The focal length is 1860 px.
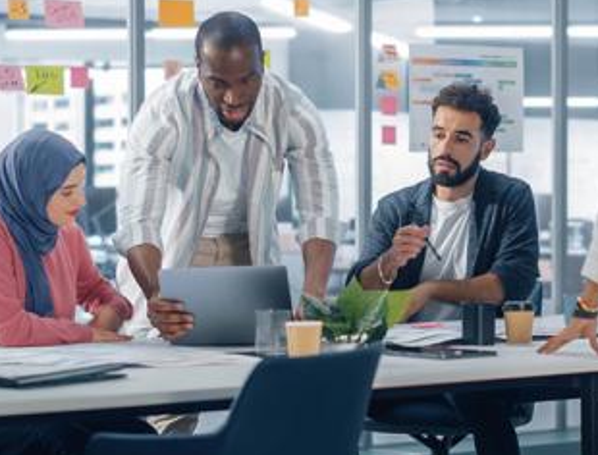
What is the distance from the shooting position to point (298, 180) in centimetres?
540

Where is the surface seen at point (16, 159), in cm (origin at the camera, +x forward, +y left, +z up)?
(451, 69, 17)

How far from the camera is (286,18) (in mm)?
6995

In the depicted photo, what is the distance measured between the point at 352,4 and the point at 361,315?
10.2ft

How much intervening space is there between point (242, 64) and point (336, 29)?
223 centimetres

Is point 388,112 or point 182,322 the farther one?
point 388,112

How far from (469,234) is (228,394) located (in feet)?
6.24

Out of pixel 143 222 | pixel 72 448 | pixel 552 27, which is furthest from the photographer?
pixel 552 27

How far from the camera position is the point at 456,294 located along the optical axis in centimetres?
522

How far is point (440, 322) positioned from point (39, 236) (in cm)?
120

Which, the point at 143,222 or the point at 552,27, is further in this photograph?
the point at 552,27

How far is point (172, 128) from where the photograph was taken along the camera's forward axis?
16.8 feet

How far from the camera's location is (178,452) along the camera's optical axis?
3.34 metres

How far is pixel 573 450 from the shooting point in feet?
24.7

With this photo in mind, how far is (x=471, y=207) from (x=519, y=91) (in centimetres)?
238

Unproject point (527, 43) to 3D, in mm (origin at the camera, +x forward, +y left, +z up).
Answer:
(7711, -947, 763)

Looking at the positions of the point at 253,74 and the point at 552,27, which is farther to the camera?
the point at 552,27

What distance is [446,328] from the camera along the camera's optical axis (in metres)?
4.92

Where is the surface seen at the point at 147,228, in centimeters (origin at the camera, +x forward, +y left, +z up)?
(505, 41, 0)

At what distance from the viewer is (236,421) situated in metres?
3.29

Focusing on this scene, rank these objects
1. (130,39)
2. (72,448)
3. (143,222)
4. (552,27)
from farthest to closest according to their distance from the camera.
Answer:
(552,27)
(130,39)
(143,222)
(72,448)

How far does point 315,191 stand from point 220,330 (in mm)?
1001

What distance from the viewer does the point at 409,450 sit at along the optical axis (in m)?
7.13
